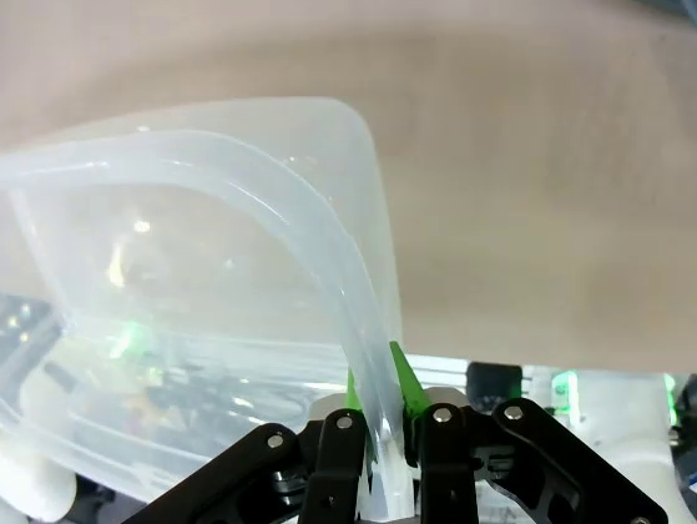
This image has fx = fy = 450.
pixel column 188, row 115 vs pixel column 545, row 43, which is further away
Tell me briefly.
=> Probably pixel column 188, row 115.
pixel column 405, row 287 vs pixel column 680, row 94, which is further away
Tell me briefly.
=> Probably pixel column 405, row 287.
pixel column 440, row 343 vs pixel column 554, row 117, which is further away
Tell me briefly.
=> Probably pixel column 440, row 343.
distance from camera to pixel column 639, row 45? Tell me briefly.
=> Approximately 21.7 cm.
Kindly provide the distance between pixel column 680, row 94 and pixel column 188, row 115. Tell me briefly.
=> approx 34.9 cm
